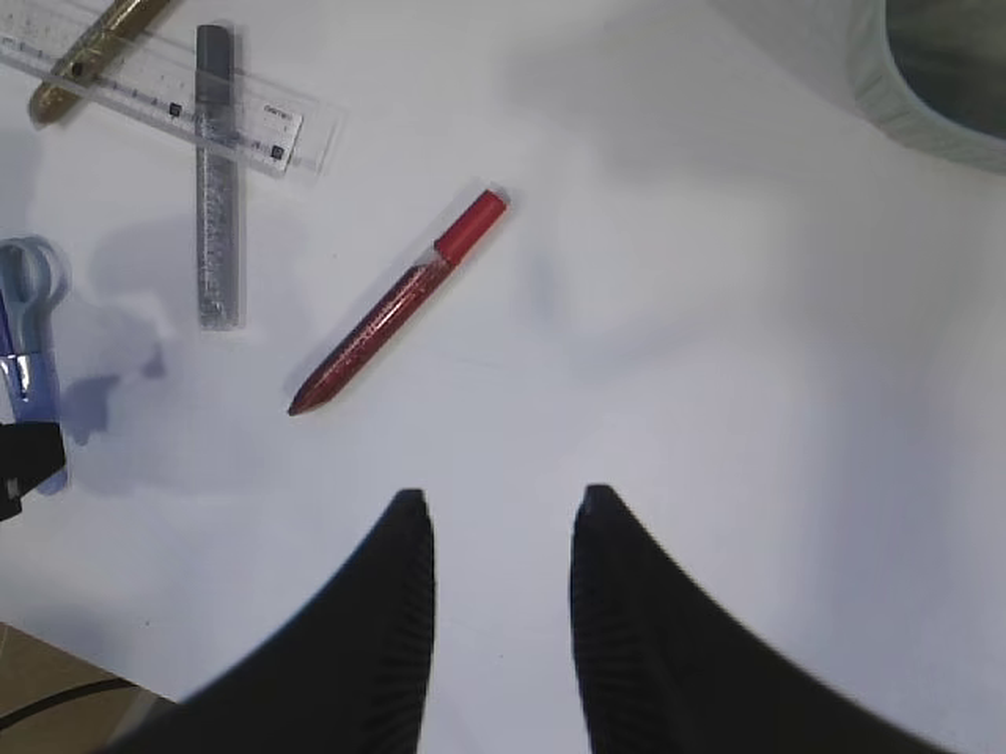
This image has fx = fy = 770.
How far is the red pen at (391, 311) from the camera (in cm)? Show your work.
Real span: about 13.1 cm
Opposite edges: (294, 416), (499, 196)
Span in the image = sqrt((499 - 294)^2 + (416 - 196)^2) = 301 px
Depth = focal length * real span / span in the image = 770 * 13.1 / 301 = 33.5 cm
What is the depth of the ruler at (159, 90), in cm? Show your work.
Real span: about 3.8 cm
Opposite edges: (146, 123), (177, 46)
Span in the image = sqrt((177 - 146)^2 + (123 - 46)^2) = 83 px
Depth = focal length * real span / span in the image = 770 * 3.8 / 83 = 35.3 cm
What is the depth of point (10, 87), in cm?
36.6
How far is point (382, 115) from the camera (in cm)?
33.0
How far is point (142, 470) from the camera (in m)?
0.373
